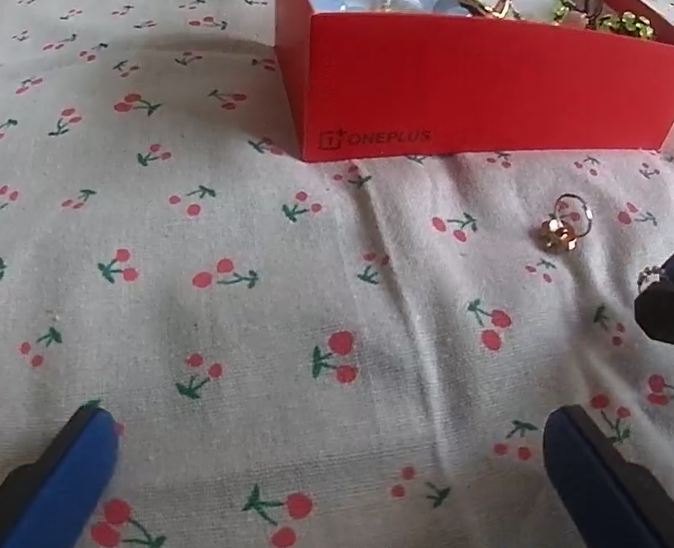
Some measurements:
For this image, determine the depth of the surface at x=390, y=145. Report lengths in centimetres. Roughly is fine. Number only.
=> 18
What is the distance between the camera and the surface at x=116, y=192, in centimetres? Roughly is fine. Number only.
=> 16
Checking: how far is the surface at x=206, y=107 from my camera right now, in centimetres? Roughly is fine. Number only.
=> 18
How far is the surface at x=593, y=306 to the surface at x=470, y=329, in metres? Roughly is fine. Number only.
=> 0.05
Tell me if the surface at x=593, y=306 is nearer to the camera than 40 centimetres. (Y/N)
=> Y
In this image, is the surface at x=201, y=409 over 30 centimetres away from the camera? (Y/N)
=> N
